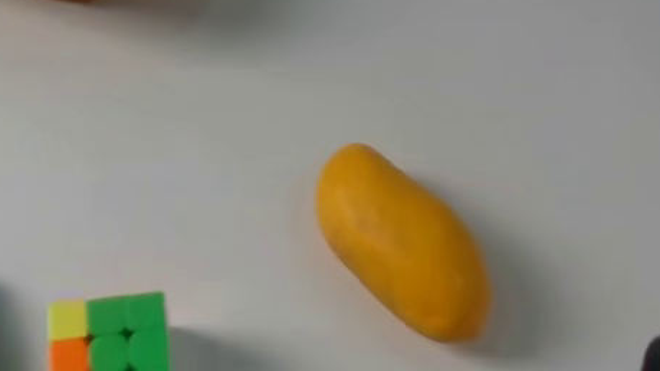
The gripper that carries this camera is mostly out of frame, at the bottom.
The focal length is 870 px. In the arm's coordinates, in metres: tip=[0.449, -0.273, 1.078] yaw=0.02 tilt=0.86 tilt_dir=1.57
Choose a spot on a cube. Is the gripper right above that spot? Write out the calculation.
Cube: at (110, 364)
Where the gripper would land: below the picture
Gap right in the picture ~ -0.059 m
Gap up in the picture ~ 0.062 m
Picture right, in the arm's axes = (cos(yaw), sin(yaw)) = (cos(0.02), sin(0.02)) = (1.000, 0.020)
Picture up, in the arm's axes = (-sin(yaw), cos(yaw)) = (-0.020, 1.000)
Move = gap right * picture right + gap up * picture up = -0.059 * (1.000, 0.020) + 0.062 * (-0.020, 1.000) = (-0.060, 0.061) m
Goal = tip + move = (0.449, -0.273) + (-0.060, 0.061) = (0.389, -0.212) m
Distance to move = sqrt((-0.060)**2 + 0.061**2) = 0.086 m
Lined up (within 0.02 m)? 0.086 >= 0.02, so no
